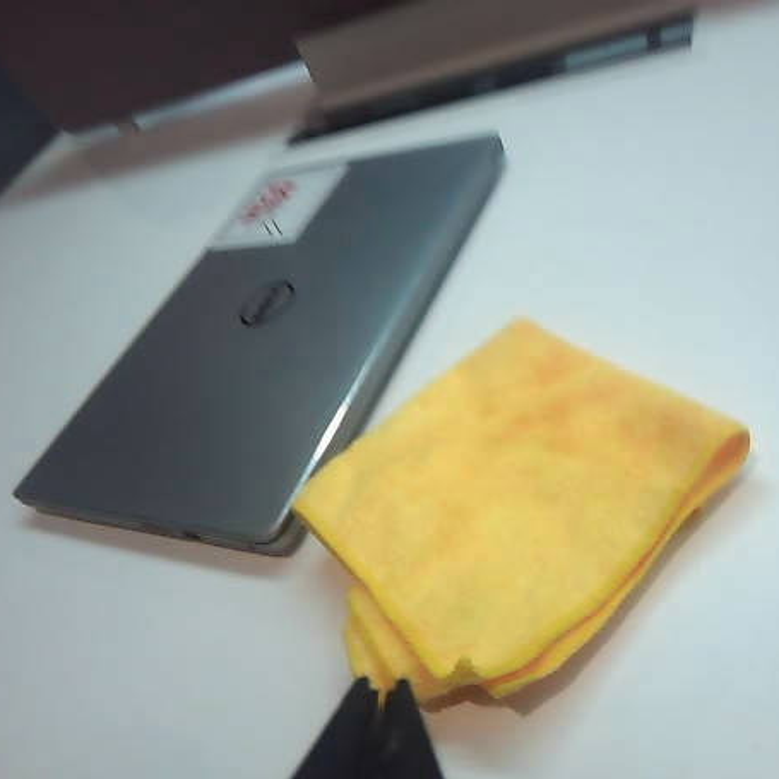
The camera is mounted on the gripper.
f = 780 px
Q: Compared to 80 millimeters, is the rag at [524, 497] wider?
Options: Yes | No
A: Yes
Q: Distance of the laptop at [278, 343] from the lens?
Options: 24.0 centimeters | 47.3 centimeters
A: 47.3 centimeters
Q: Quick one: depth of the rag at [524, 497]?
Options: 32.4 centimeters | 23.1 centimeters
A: 32.4 centimeters
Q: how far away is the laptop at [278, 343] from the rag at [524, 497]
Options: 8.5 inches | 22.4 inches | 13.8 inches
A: 8.5 inches
